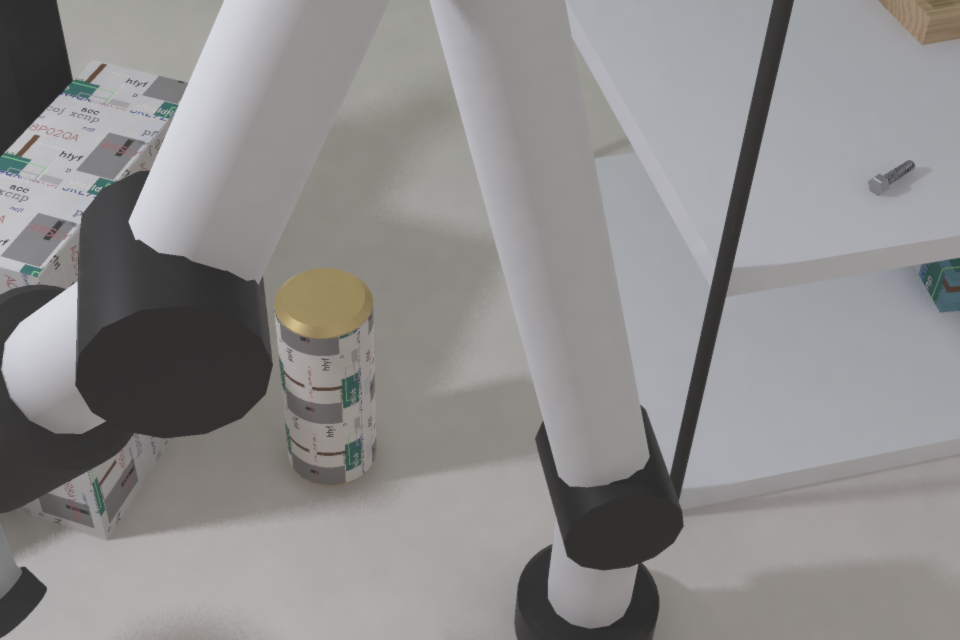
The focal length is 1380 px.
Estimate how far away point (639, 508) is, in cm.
63.1
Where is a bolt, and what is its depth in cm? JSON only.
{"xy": [890, 177], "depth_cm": 72.6}
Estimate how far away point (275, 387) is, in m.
0.873
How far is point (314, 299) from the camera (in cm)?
73.9
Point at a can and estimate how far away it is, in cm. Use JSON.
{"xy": [327, 374], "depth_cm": 74.6}
